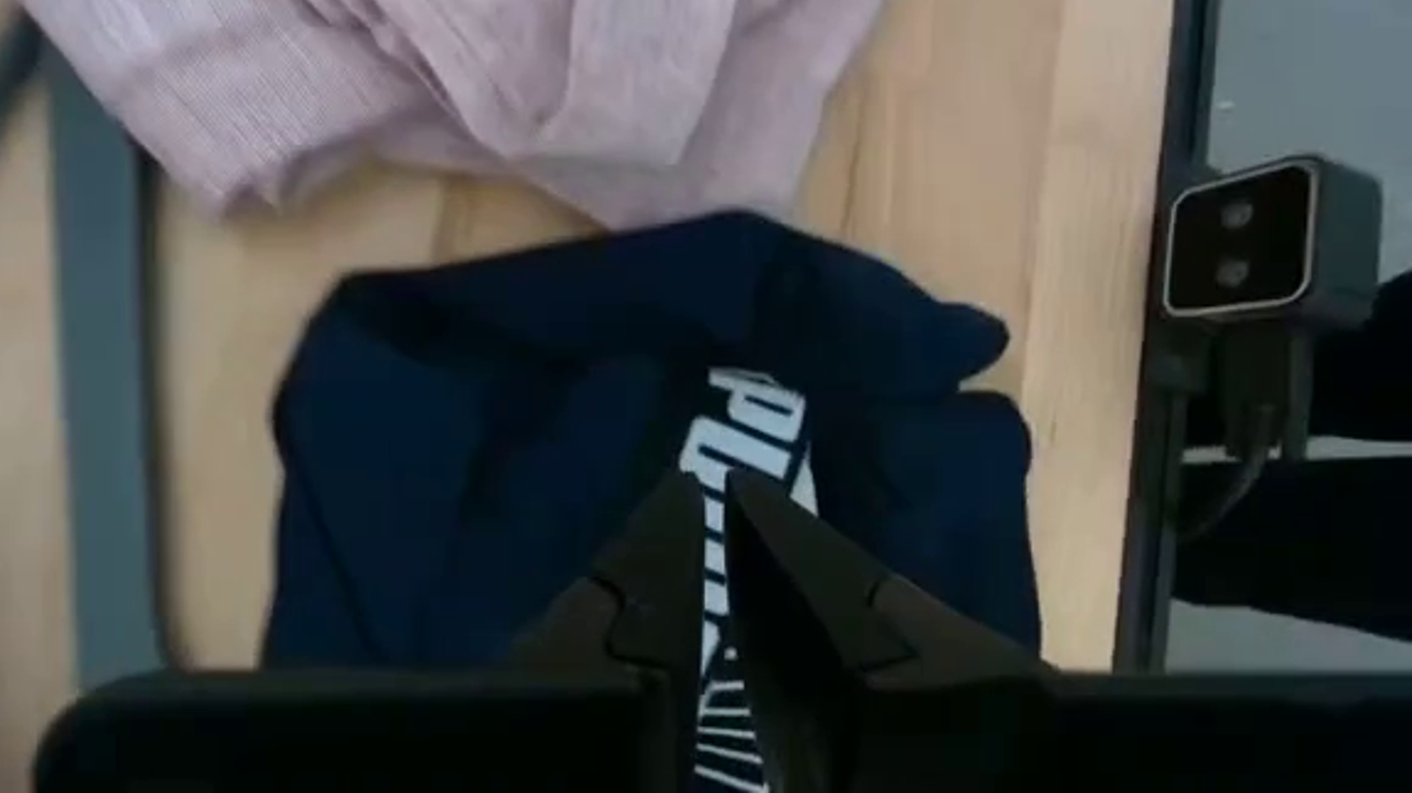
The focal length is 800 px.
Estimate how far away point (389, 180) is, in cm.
21.8
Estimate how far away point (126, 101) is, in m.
0.176
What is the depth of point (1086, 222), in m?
0.265
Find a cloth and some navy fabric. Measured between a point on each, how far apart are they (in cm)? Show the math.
Cloth: at (590, 52), depth ≈ 17.4 cm
Navy fabric: at (482, 416), depth ≈ 18.8 cm
Offset in the image plane ≈ 8.5 cm
Depth offset = 18.8 − 17.4 = 1.4 cm
Distance = √(offset in the image plane² + depth offset²) = √(8.5² + 1.4²) = 8.6 cm
